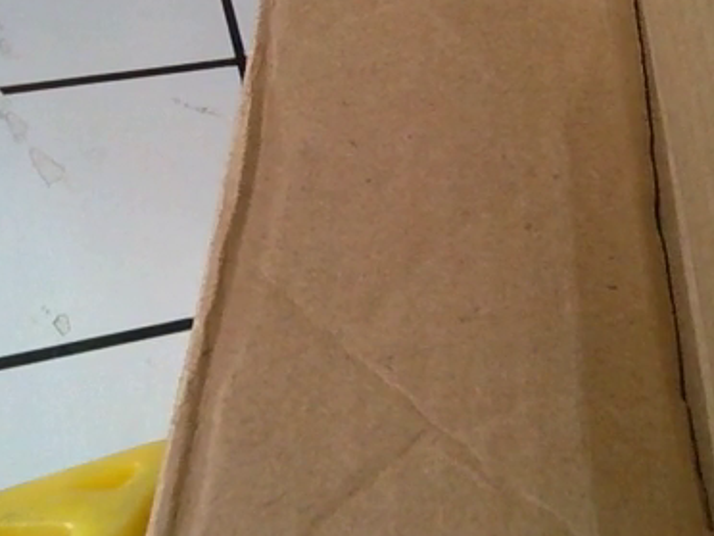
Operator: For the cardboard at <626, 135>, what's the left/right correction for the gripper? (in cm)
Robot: Right by 2.3 cm.
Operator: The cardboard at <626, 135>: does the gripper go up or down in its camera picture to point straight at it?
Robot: Up.
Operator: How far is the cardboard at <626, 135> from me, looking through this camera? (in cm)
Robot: 8.4 cm.
